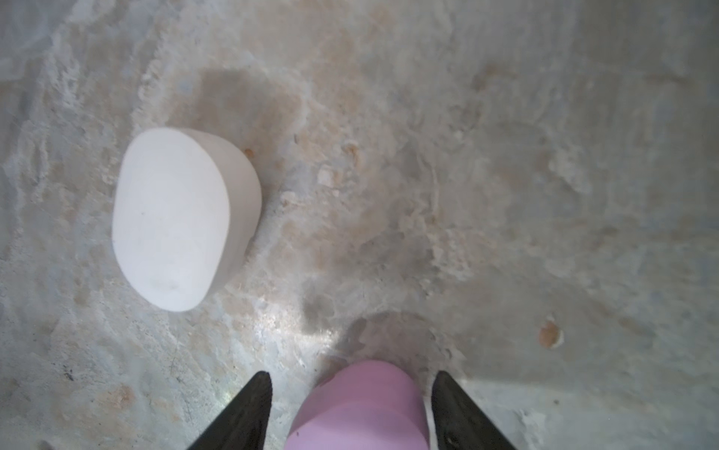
> Relative to my fingertips, how far to the side is the lilac case @ 361,405? [cm] Digits only. Positive means left.
-0.4
